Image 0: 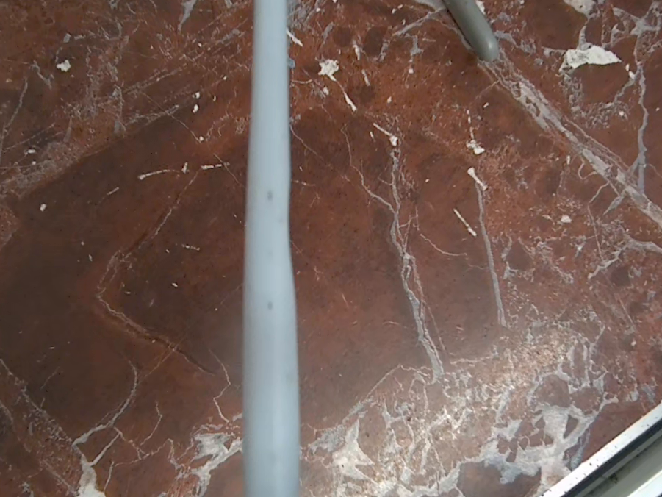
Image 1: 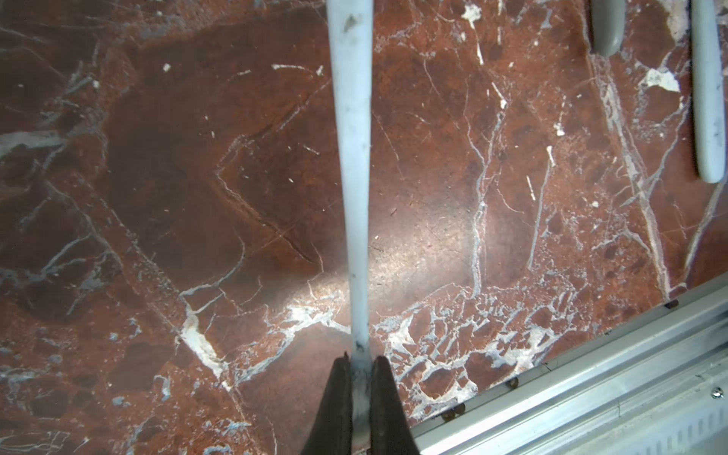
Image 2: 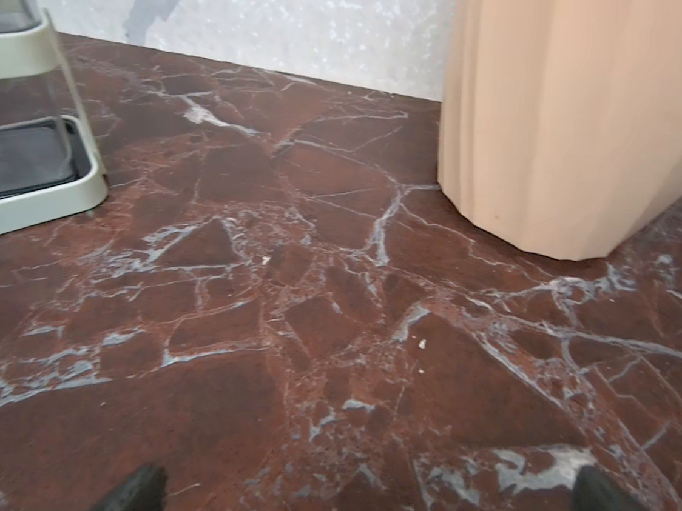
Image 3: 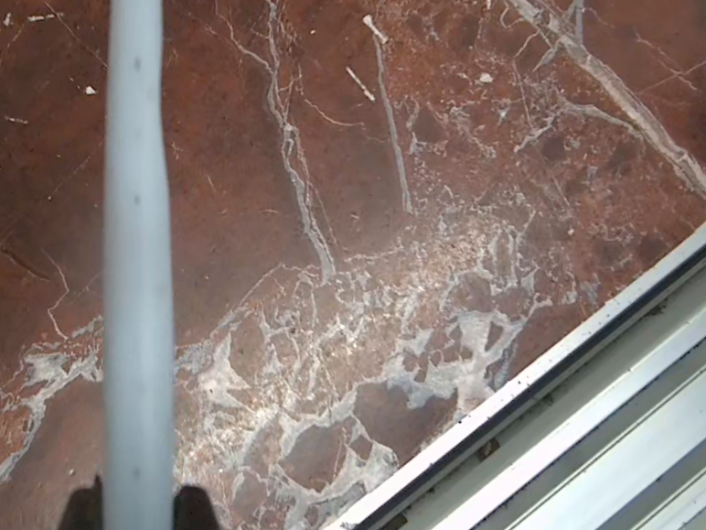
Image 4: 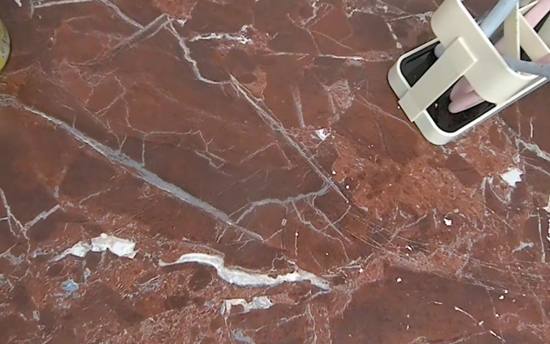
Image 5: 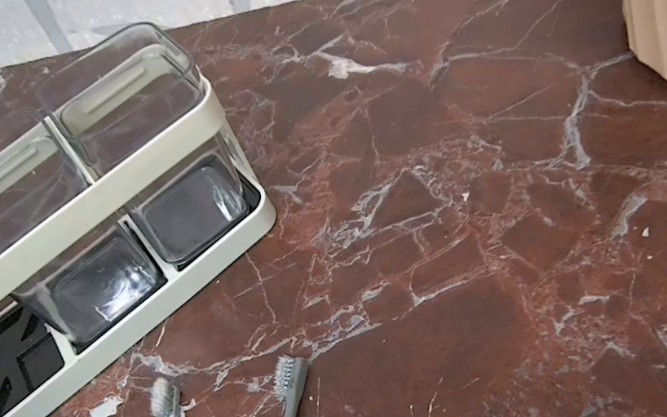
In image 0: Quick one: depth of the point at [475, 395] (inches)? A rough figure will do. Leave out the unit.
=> 10
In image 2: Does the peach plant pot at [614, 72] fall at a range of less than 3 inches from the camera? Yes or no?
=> No.
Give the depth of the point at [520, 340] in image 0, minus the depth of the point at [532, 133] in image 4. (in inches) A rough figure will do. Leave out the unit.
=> -6
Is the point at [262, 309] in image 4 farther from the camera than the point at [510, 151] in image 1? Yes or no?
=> Yes.
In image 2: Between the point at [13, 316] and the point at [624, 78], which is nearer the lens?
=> point at [624, 78]
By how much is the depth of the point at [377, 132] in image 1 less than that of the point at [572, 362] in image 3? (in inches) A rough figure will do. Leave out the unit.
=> 6
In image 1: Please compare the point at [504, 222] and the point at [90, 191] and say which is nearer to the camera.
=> point at [90, 191]
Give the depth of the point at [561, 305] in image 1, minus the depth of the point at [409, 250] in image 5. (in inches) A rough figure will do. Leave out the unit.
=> -6
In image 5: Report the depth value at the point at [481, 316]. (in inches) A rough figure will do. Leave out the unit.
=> 12
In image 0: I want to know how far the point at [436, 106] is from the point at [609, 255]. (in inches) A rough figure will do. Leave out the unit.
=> 4
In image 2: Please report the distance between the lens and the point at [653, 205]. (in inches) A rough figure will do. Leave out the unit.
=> 9
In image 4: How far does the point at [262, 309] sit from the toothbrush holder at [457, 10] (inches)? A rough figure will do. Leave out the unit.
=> 9
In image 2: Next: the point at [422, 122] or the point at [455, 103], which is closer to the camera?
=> point at [455, 103]
